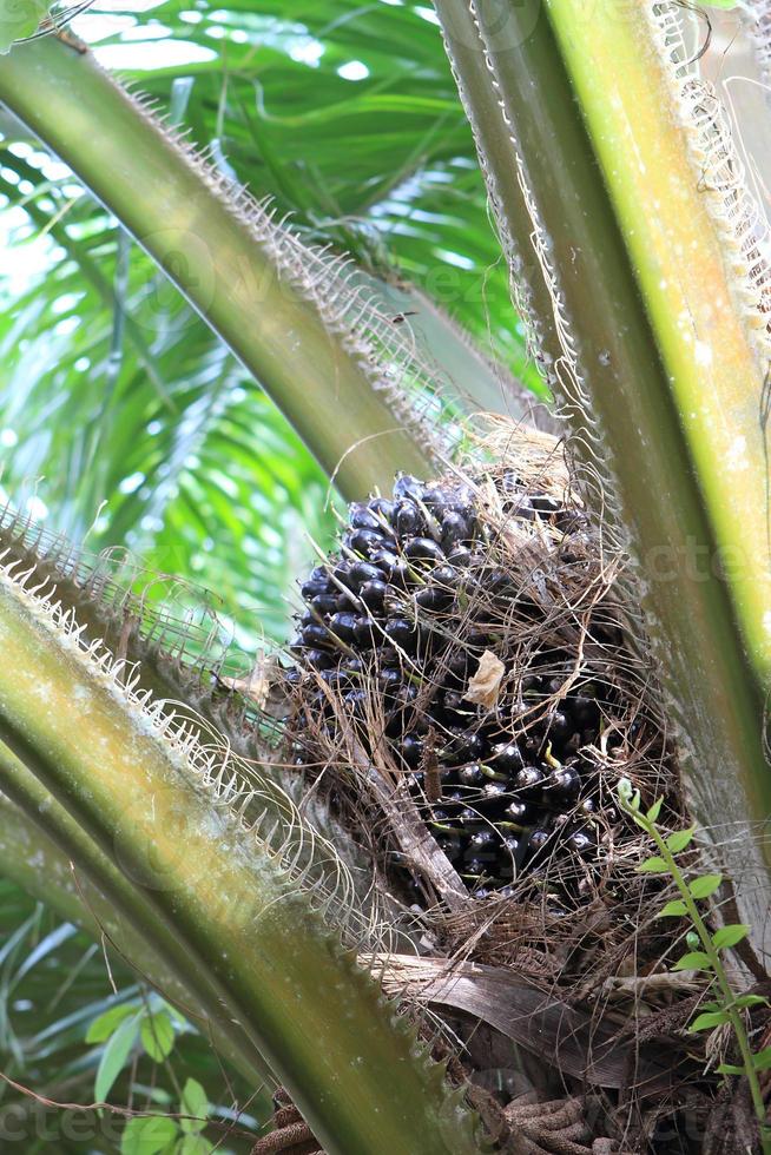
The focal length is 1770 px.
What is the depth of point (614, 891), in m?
1.473
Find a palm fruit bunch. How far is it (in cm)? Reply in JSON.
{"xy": [430, 657], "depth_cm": 160.1}
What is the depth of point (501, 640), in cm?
158.1
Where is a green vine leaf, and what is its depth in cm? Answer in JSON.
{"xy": [116, 1056], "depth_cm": 167.1}
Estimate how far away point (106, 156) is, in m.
1.927
